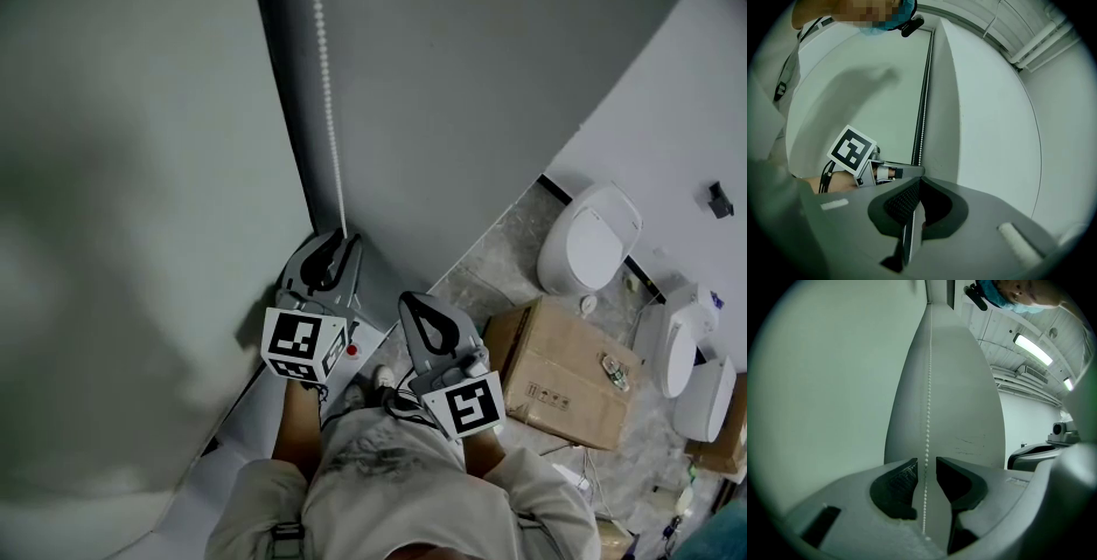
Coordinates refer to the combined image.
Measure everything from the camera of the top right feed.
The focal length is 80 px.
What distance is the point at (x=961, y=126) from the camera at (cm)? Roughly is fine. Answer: The depth is 10 centimeters.
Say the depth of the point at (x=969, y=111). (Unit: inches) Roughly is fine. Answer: I'd say 4 inches.
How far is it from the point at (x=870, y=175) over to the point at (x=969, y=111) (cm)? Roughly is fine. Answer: The distance is about 19 centimeters.
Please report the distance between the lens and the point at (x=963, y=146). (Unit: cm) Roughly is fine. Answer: About 9 centimeters.
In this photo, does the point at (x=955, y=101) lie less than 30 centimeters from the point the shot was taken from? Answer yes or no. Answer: yes
